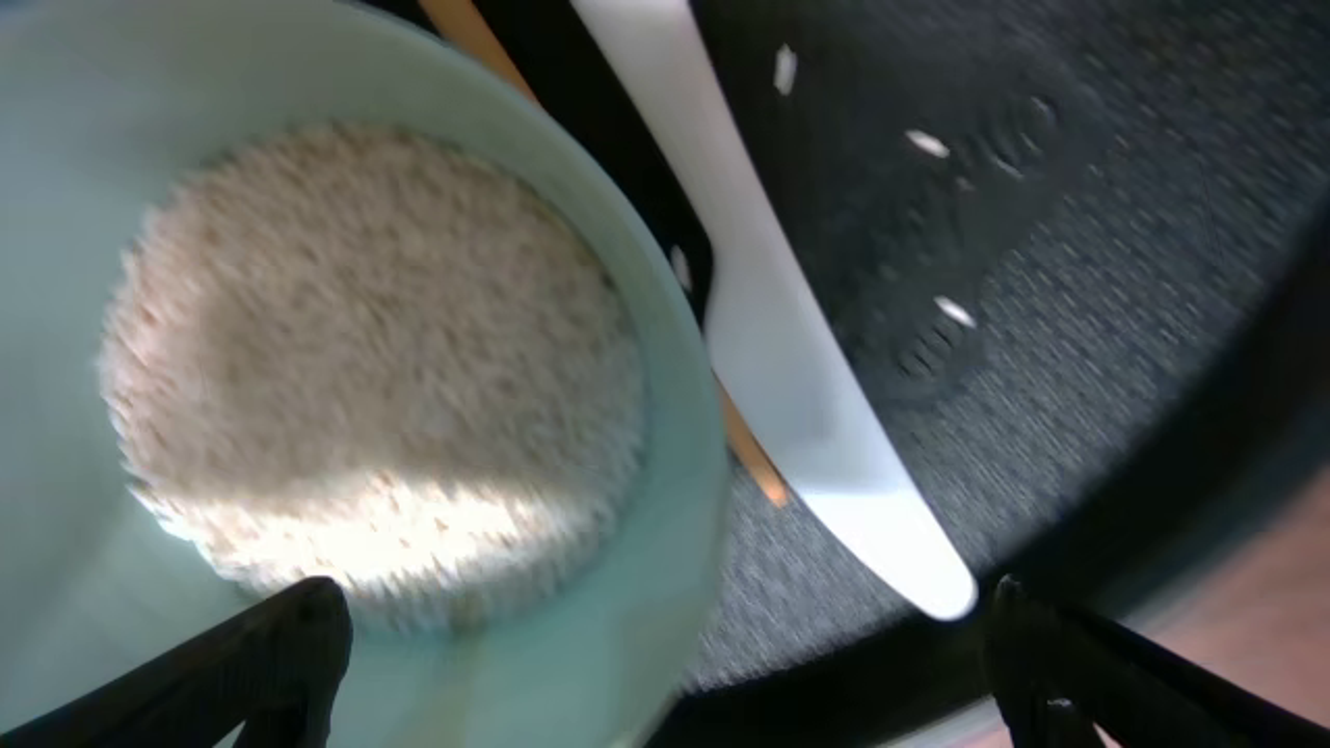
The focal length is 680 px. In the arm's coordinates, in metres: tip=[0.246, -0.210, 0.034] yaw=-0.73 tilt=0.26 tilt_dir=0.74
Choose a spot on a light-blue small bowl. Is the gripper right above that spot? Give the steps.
Light-blue small bowl: pixel (127, 580)
Spot straight below the gripper: (661, 531)
Offset right in the image ≈ -0.095 m
Offset up in the image ≈ -0.007 m
Image right, in the arm's axes = (cos(yaw), sin(yaw)) = (cos(-0.73), sin(-0.73)) = (0.745, -0.667)
Image up, in the arm's axes = (-sin(yaw), cos(yaw)) = (0.667, 0.745)
Move = offset right × image right + offset up × image up = -0.095 × (0.745, -0.667) + (-0.007) × (0.667, 0.745) = (-0.075, 0.058) m
Target = tip + move = (0.246, -0.210) + (-0.075, 0.058) = (0.171, -0.152) m
Length of the move = √((-0.075)² + 0.058²) = 0.095 m
Lined up (within 0.02 m)? 0.095 ≥ 0.02, so no
